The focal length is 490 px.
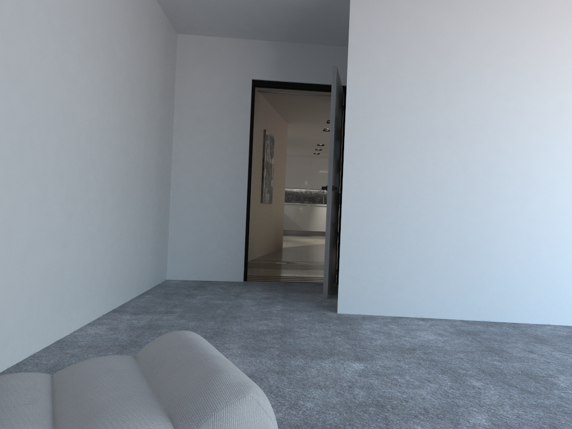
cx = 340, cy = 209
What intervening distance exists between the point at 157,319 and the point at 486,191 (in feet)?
8.07

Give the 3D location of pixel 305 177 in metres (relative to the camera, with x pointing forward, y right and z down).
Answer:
(15.75, -1.10, -1.02)

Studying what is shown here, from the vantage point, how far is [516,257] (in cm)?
360

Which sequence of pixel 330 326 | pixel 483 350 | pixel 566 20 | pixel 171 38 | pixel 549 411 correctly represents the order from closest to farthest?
pixel 549 411, pixel 483 350, pixel 330 326, pixel 566 20, pixel 171 38

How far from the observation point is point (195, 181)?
5.01m

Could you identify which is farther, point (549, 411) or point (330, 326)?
point (330, 326)

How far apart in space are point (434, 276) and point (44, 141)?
8.55 feet

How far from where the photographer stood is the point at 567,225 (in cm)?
358

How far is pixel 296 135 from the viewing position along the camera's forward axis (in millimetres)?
11345

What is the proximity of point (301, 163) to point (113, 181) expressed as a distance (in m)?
12.4

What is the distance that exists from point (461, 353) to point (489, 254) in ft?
3.58

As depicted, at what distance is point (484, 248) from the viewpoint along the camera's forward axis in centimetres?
361

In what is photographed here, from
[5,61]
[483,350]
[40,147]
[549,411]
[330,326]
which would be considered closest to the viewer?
[549,411]

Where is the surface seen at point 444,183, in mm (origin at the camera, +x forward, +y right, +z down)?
(3630, 775, -193)

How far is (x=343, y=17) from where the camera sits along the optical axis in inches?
173

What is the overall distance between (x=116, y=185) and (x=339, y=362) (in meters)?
2.06

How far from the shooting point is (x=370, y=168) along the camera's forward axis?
3662 millimetres

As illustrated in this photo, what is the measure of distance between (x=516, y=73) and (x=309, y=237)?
1135 centimetres

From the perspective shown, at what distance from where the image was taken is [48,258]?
8.18 ft

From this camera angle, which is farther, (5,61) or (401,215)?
(401,215)

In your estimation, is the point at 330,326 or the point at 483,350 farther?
the point at 330,326

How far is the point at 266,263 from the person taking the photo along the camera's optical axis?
6827mm

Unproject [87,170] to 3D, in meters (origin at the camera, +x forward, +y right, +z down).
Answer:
(2.94, -1.51, -0.24)
